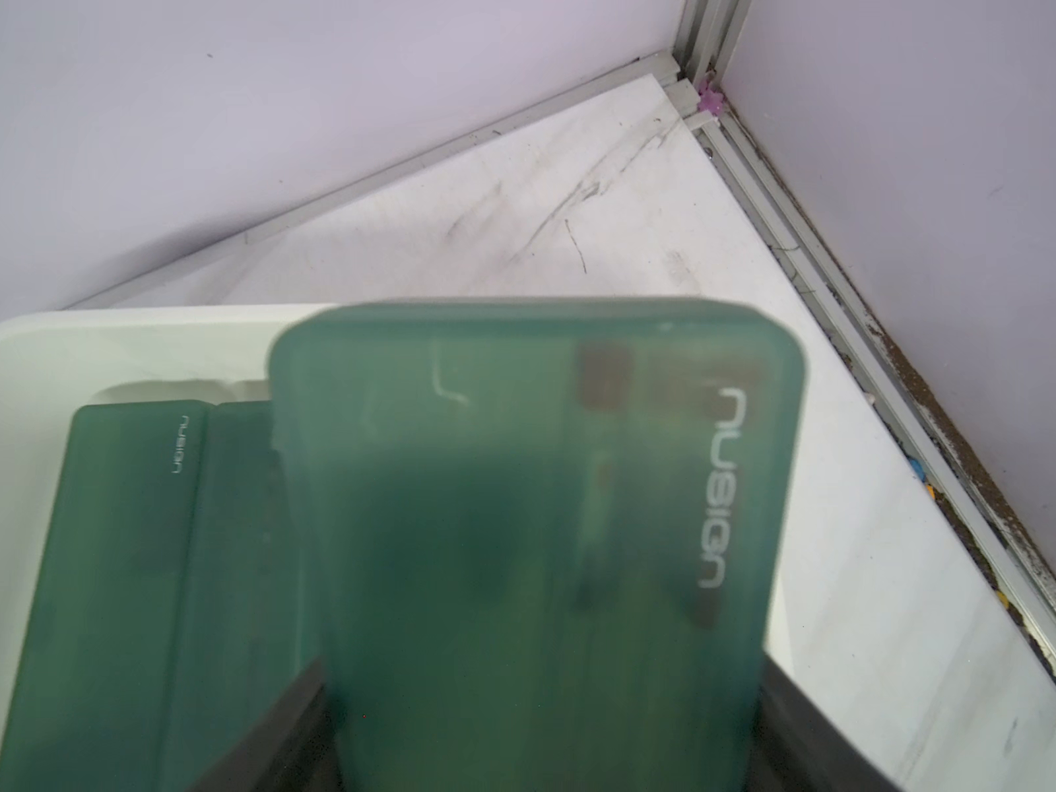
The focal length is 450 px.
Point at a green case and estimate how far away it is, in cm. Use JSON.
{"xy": [82, 738], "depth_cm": 19.0}
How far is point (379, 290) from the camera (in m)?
0.269
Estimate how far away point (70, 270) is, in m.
0.278
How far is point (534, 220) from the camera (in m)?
0.280
